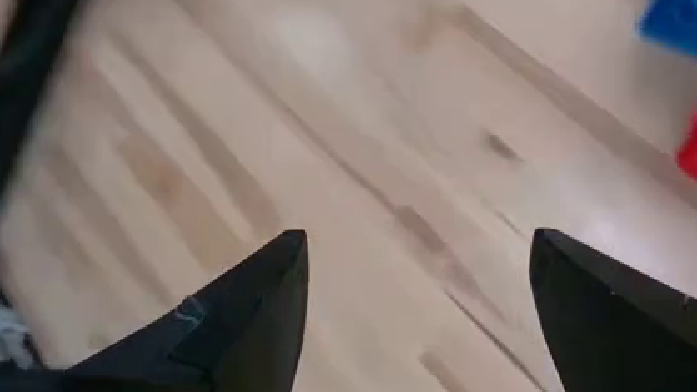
- How far off is point (409, 297) from whoever took this picture (inches)? No need to be exact.
- 13 inches.
- Which has more distance from the camera: point (574, 17) or point (456, 349)?
- Point (456, 349).
- Estimate the real-world distance between point (152, 271) and point (409, 297). (in inches) No need to be exact.
- 9 inches.
- From the camera's point of view, is point (516, 286) more than 15 inches away? Write 1 for yes and 0 for no.
- 0
- Okay, point (622, 97) versus point (207, 135): which one's closer to the camera?
- Point (622, 97).
